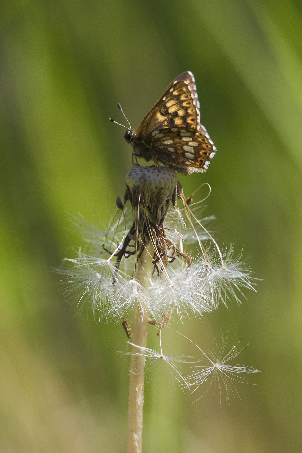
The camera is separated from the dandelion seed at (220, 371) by 7.7 centimetres.
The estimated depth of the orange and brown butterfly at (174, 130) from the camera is 6.6 centimetres.
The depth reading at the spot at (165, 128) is 6.6 centimetres.
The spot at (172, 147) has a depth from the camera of 6.9 centimetres.
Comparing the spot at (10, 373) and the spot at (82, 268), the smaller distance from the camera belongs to the spot at (82, 268).
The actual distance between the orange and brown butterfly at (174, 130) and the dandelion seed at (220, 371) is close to 4.6 centimetres.
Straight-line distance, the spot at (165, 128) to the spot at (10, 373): 8.3 centimetres.
